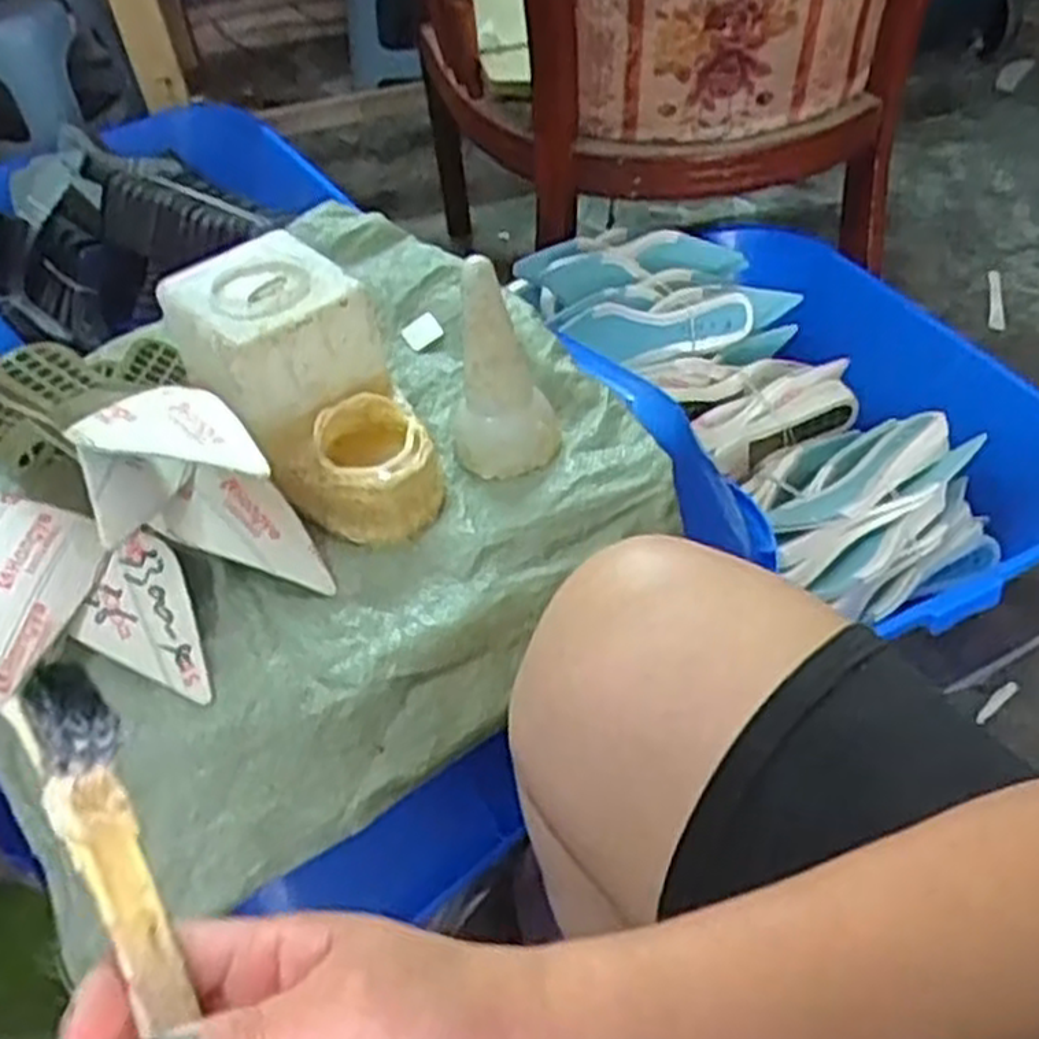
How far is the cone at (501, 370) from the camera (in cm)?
64.5
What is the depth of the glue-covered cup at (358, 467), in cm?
65.5
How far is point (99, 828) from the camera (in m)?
0.287
